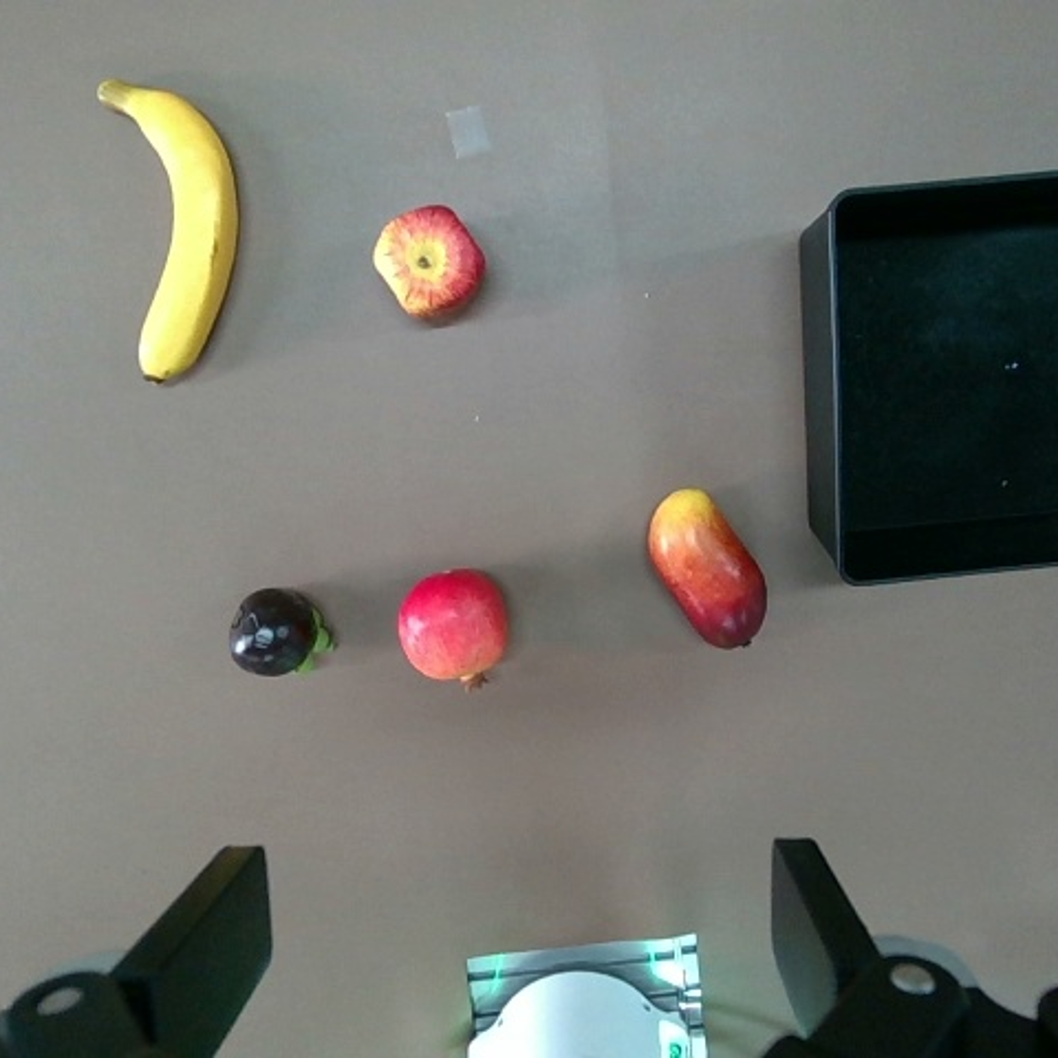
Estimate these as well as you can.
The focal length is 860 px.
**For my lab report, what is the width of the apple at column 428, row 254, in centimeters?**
About 5.9 centimeters, judging by the image.

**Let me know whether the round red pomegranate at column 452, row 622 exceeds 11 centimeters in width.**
No.

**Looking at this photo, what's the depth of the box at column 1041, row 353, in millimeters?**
That's 608 millimeters.

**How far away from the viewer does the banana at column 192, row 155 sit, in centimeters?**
About 53.5 centimeters.

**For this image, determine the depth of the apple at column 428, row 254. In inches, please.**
The depth is 20.8 inches.

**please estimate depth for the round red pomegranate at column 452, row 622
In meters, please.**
Around 0.577 meters.

